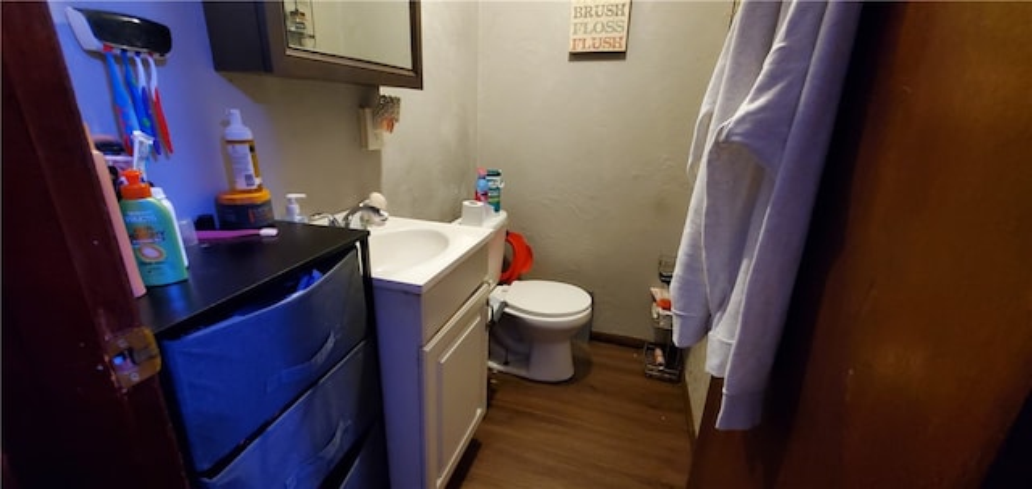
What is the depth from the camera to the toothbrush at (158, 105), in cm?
75.6
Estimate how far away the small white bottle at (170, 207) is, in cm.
66.3
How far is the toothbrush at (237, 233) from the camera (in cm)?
85.2
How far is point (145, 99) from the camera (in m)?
0.729
